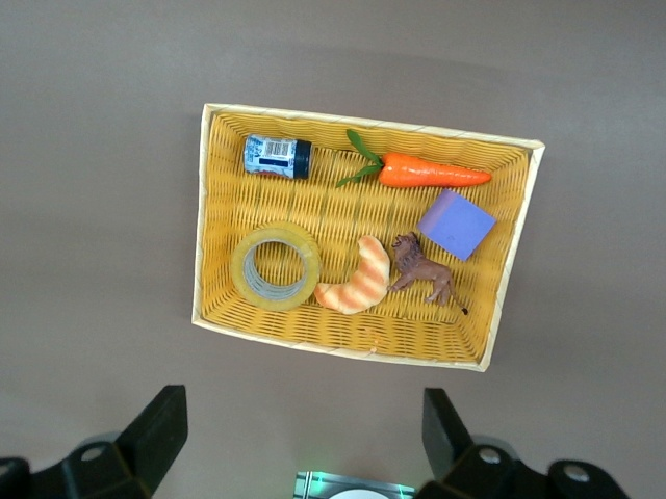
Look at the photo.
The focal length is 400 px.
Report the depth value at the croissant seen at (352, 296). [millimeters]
about 529mm

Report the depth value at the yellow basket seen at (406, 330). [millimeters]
about 551mm

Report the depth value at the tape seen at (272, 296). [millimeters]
about 529mm

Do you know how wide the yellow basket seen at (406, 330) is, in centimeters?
about 38.1cm

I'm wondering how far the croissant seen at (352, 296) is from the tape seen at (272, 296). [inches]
about 4.1in

